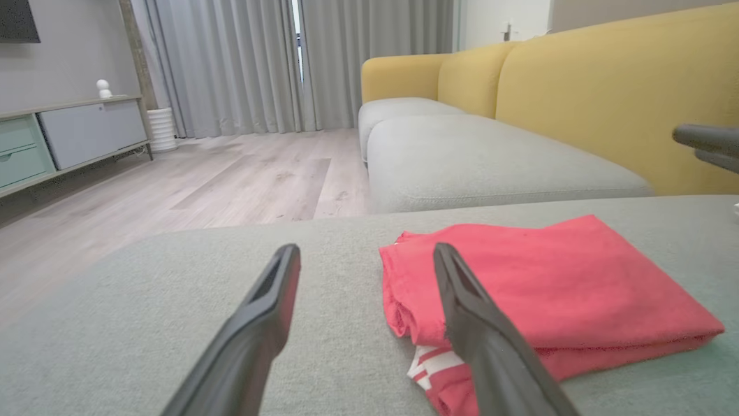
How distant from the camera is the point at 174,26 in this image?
128.92 inches

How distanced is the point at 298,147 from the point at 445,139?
2060 mm

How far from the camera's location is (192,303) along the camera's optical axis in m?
0.299

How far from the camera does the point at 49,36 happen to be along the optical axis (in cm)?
210.1

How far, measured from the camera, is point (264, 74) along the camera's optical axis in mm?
3456

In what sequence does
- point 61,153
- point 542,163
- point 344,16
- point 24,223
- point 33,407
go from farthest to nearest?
point 344,16
point 61,153
point 24,223
point 542,163
point 33,407

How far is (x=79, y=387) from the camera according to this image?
220 millimetres

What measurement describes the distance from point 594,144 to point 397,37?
2.883 meters

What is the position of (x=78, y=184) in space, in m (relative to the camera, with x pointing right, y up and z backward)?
(-1.848, 0.154, -2.094)

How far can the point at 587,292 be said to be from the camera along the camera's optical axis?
0.229 m

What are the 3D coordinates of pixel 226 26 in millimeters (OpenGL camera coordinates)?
(-1370, 1739, -3302)

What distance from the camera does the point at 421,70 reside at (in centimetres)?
263.8

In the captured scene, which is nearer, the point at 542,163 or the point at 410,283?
the point at 410,283

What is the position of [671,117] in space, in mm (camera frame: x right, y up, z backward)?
(614, 186, -687)

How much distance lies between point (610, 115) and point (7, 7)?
283.7cm

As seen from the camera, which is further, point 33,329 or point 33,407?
point 33,329

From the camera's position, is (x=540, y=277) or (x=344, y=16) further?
(x=344, y=16)

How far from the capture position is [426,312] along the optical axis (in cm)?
21.5

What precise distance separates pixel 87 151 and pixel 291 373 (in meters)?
2.447

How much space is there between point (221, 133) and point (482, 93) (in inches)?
113.11

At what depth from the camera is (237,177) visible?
206.5 cm

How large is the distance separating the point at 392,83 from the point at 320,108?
1.117 meters

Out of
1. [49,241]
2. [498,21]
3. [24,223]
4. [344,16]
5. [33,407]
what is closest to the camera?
[33,407]
